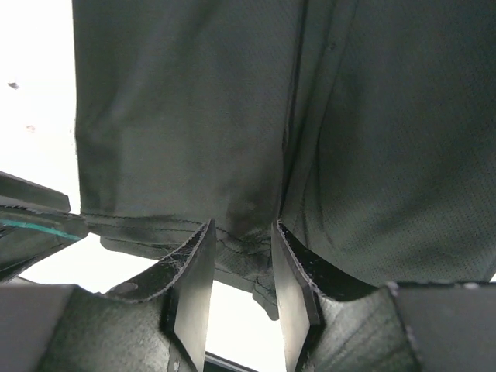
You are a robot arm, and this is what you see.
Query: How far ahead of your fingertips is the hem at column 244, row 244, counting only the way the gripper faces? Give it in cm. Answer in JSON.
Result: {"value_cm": 0.5}
